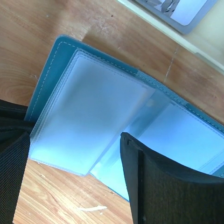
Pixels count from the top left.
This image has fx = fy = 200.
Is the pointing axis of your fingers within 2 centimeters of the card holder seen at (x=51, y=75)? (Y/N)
N.

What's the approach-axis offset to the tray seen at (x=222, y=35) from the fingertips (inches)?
1.3 inches.

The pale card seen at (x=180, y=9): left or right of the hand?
Right.

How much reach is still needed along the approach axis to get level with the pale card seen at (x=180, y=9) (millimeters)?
38 millimeters.

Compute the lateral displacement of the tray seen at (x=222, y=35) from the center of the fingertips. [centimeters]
Right: 9.1 centimeters.

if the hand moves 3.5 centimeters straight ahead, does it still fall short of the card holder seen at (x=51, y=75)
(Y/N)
N.

